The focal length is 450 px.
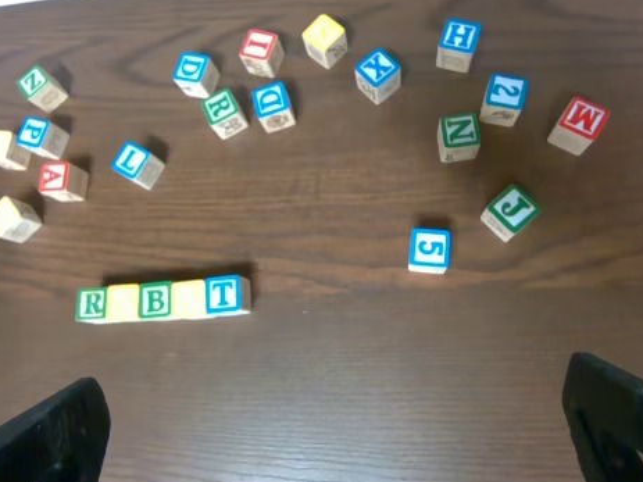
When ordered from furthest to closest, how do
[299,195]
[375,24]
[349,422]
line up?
[375,24]
[299,195]
[349,422]

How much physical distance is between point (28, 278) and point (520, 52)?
20.49 inches

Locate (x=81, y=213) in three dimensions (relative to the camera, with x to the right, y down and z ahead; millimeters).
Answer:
(-241, -28, 450)

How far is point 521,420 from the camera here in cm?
34.6

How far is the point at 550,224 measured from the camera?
1.230 ft

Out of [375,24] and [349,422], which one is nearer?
[349,422]

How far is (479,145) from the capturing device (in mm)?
371

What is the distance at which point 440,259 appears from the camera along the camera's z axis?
1.156 ft

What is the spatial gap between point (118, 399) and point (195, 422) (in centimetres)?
7.6

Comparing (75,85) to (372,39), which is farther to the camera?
(75,85)

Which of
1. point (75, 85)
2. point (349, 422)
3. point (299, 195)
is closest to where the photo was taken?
point (349, 422)

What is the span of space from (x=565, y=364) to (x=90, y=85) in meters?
0.53

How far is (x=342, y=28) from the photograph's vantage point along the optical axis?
16.29 inches

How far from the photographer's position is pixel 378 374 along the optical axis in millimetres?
371

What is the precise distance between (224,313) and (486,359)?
8.49 inches

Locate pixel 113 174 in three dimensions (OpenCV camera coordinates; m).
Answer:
(-0.211, -0.067, 0.454)

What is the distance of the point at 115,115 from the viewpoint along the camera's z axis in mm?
469

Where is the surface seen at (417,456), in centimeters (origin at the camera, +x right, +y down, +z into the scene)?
(7.5, 16.9, 35.2)

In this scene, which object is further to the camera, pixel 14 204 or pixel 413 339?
pixel 14 204

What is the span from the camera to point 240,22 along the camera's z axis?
470mm

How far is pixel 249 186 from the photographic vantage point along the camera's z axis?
42.7cm

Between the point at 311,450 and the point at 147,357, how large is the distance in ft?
0.55

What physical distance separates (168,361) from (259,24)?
0.35 metres
